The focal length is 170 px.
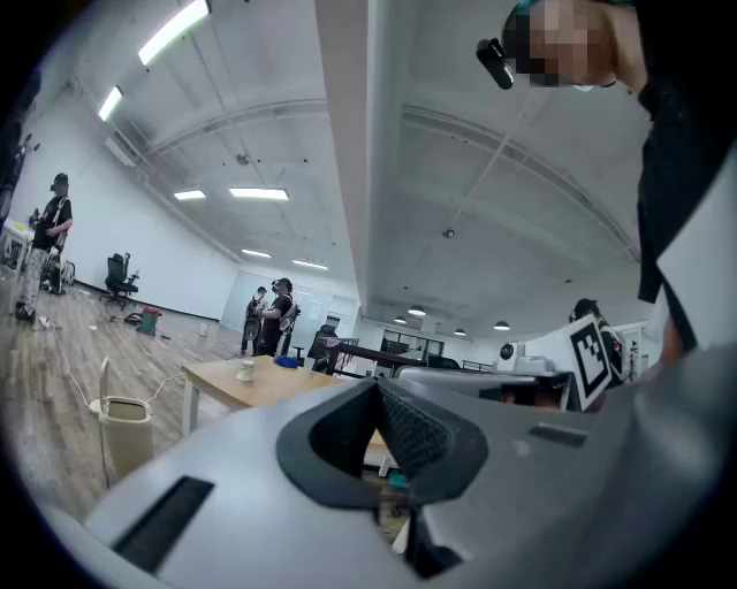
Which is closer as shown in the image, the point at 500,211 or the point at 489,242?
the point at 500,211

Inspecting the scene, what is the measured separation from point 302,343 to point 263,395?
18.186 ft

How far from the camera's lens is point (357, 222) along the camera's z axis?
1.684m

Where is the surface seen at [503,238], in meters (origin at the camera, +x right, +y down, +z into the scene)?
(2.736, -1.105, 2.981)

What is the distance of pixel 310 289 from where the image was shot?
6.186 metres

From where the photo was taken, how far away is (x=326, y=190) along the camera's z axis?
10.527 ft

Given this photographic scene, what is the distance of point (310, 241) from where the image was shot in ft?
17.579

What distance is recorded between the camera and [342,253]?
18.858 ft

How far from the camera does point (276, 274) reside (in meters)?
6.201

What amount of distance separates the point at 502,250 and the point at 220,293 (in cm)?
915.1

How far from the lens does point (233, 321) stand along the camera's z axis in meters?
5.551

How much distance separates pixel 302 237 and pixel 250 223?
182.1cm

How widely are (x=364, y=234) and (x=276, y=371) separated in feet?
5.064

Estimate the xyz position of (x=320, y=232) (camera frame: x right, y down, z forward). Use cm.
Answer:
(-147.8, -173.6, 480.8)

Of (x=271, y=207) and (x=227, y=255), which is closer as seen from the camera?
(x=271, y=207)

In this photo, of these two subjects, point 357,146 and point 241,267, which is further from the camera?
point 241,267

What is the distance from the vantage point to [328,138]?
2094mm
